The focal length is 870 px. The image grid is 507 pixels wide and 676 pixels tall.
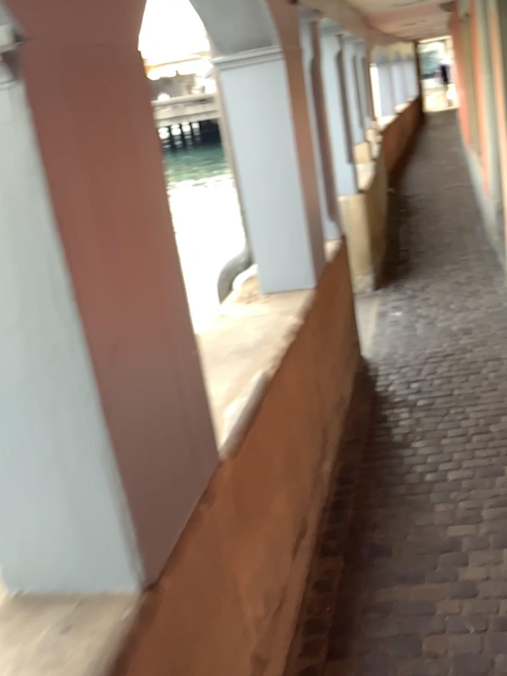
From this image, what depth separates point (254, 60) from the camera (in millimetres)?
3483

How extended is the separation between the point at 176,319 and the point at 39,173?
2.00ft

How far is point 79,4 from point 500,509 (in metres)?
2.25

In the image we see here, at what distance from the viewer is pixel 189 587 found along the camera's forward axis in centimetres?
176

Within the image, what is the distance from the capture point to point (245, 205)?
3799 millimetres

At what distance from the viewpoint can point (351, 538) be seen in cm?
308

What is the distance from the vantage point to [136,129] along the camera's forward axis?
1670 mm

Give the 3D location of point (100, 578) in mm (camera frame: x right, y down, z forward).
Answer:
(-280, 440, 1579)

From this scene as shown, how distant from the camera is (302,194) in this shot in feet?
12.1

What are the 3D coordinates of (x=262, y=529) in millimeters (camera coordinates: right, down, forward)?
(24, 530, 2374)

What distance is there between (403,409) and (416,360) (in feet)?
2.23

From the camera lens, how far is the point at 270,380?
8.99 ft

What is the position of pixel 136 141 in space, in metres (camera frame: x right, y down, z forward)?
(-0.22, -0.37, 1.67)

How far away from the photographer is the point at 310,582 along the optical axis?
111 inches

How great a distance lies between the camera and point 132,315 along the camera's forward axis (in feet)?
5.37
